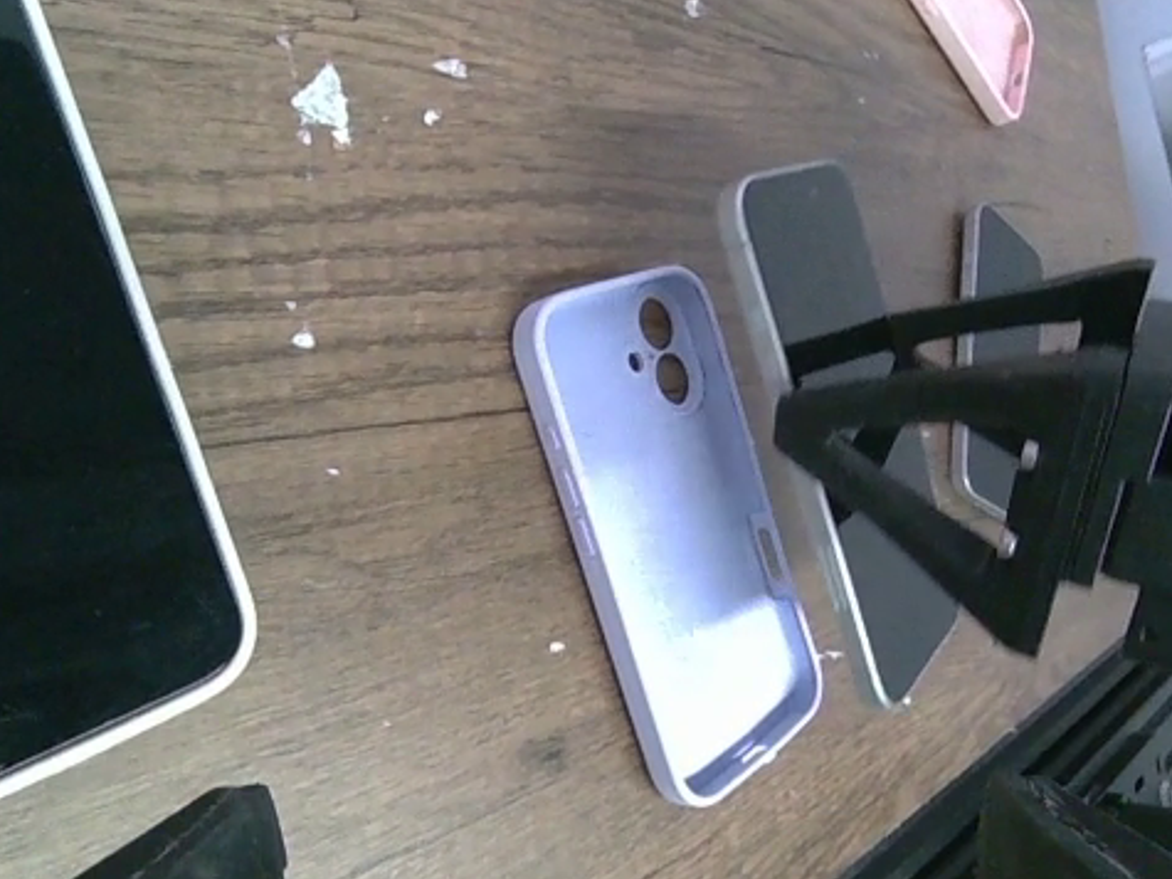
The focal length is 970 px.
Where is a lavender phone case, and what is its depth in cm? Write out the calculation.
Location: (655, 477)
Edge pixels: (599, 284), (745, 777)
Span in pixels = √((745 - 599)² + (777 - 284)²) = 514 px
Physical span ≈ 15.2 cm
Distance from the camera = focal length × physical span / span in pixels = 970 × 15.2 / 514 = 28.7 cm
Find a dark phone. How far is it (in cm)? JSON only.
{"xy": [30, 583], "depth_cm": 16.4}
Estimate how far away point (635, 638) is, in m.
0.267
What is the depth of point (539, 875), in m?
0.247
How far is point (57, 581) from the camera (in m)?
0.167
